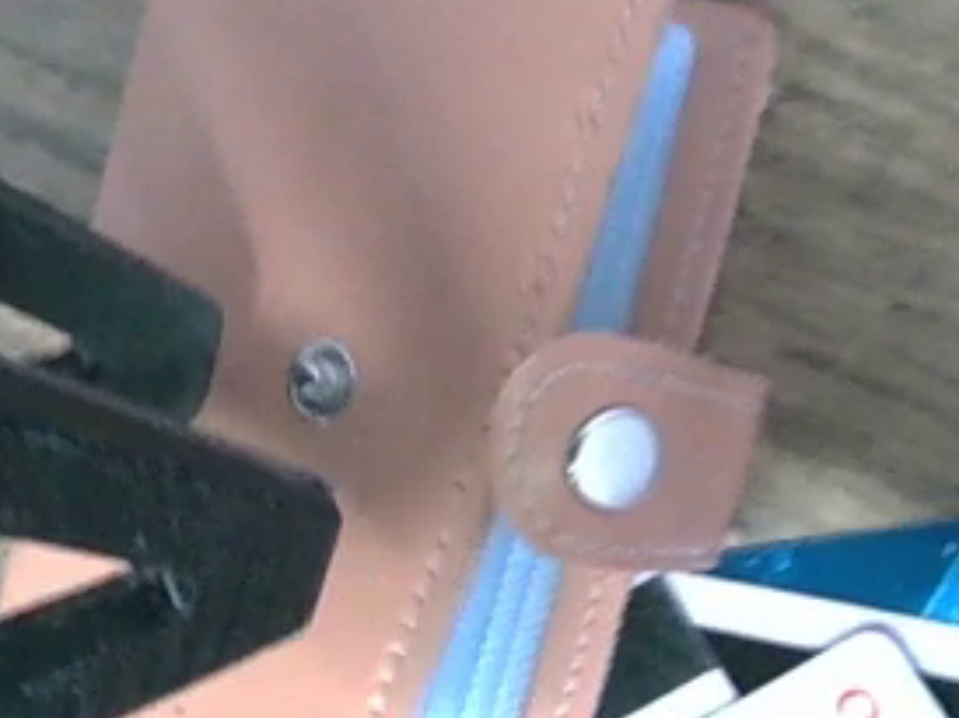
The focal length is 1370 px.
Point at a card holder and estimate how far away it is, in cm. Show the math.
Pixel: (435, 148)
Edges: (205, 407), (754, 425)
Apparent size = √((754 − 205)² + (425 − 407)²) = 549 px
True size ≈ 6.2 cm
Depth = focal length × true size ÷ apparent size = 1370 × 6.2 ÷ 549 = 15.5 cm
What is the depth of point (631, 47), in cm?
13.3
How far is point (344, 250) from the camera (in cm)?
15.0
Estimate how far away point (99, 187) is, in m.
0.197
